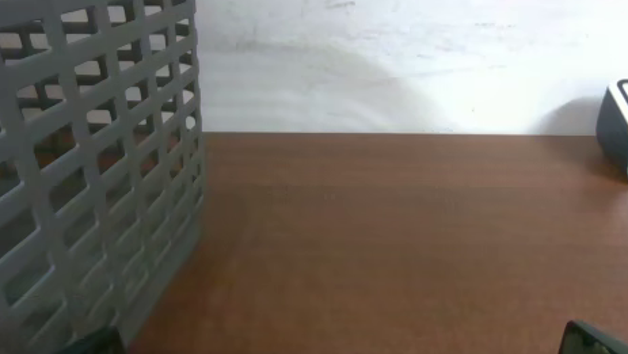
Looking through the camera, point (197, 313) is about 33.7 centimeters away.
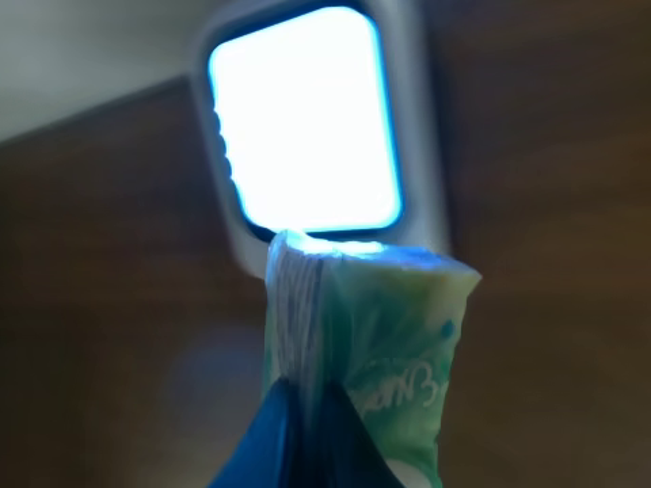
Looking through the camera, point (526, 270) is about 19.7 centimeters away.
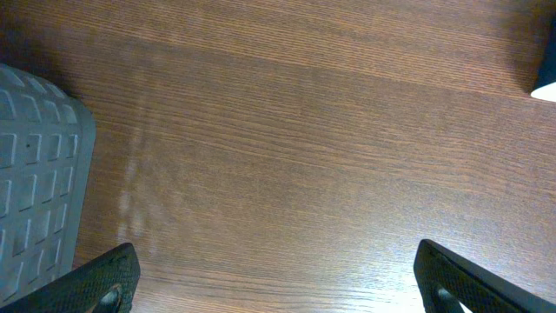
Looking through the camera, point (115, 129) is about 31.2 centimeters away.
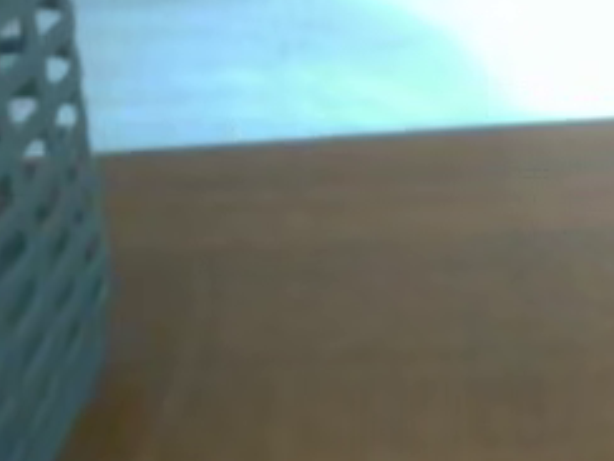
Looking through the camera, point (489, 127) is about 62.9 centimeters away.
